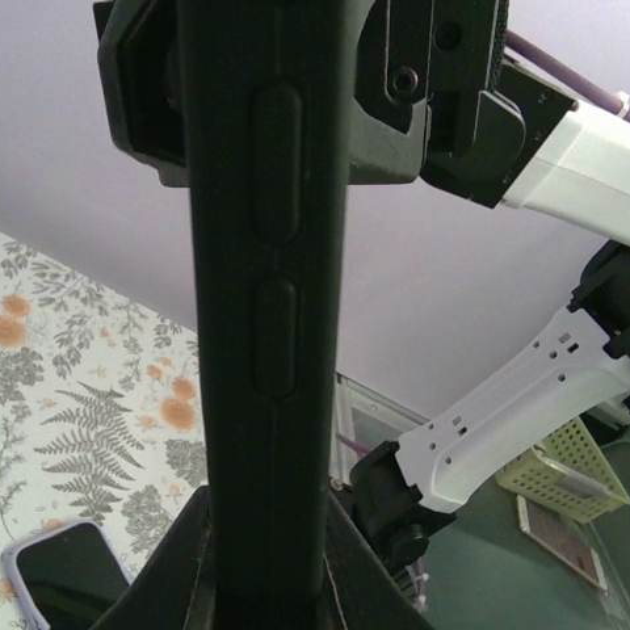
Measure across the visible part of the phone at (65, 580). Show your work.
Real span ≈ 7.4 cm
Opposite edges: (19, 601), (116, 559)
Span in the image = √((116 − 19)² + (601 − 559)²) = 106 px
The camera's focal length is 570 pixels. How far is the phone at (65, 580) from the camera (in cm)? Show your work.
Depth = focal length × real span ÷ span in the image = 570 × 7.4 ÷ 106 = 39.8 cm
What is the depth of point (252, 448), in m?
0.058
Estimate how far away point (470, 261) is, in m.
0.740
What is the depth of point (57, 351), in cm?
58.3
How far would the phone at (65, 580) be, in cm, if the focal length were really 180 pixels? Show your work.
Depth = focal length × real span ÷ span in the image = 180 × 7.4 ÷ 106 = 12.6 cm
